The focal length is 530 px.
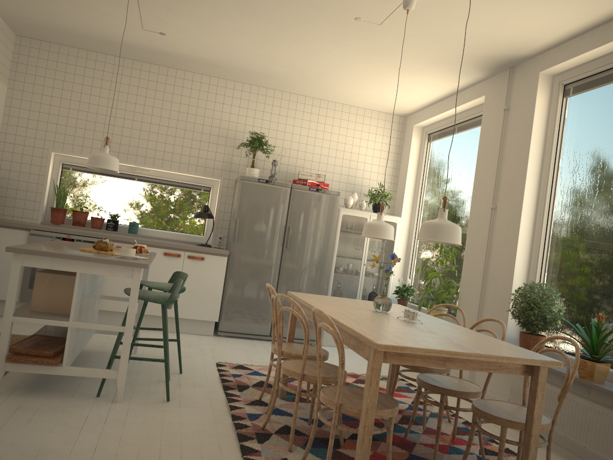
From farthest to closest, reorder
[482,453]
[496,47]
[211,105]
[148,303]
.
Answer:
[211,105] > [148,303] > [496,47] > [482,453]

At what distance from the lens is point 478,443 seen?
338 centimetres

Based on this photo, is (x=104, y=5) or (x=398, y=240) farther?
(x=398, y=240)

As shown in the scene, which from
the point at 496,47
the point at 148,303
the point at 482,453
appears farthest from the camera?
the point at 148,303

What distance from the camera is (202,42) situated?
5116 millimetres

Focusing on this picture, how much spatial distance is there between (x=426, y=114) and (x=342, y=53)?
5.70 feet

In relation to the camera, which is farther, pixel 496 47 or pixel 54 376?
pixel 496 47

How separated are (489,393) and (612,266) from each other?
1.44 metres

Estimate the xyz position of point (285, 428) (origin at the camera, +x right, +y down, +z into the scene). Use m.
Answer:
(-0.13, 1.20, 3.14)

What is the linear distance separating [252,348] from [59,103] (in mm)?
3385

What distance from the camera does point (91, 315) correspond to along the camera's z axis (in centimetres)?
405

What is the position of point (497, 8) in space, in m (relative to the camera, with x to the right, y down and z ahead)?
(1.30, -1.49, 3.63)

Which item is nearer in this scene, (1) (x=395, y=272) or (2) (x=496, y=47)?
(2) (x=496, y=47)

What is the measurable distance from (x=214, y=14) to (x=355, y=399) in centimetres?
335

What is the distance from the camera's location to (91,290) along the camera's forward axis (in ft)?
12.5

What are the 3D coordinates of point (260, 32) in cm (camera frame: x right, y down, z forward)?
(-40, -170, 464)

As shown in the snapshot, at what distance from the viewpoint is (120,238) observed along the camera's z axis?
5.39 m

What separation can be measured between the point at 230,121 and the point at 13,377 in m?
3.70

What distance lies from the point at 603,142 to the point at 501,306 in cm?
145

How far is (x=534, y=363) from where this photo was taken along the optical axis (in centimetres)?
234

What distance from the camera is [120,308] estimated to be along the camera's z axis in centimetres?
541

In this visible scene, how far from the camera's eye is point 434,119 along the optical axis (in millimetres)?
6128

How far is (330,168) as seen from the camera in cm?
652
